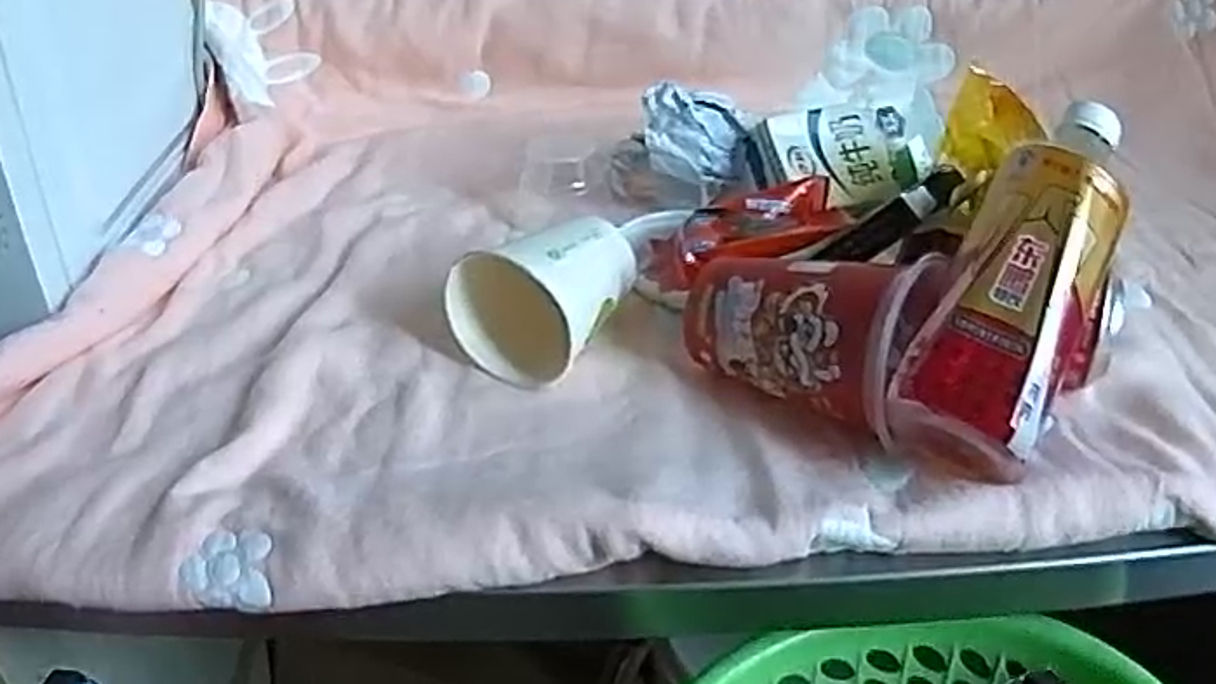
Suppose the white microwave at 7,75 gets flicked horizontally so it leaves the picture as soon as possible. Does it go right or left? left
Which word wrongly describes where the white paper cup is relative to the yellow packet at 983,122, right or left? right
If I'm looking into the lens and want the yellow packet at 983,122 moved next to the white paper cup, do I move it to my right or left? right
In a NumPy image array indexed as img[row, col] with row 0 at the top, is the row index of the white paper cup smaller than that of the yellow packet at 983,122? no
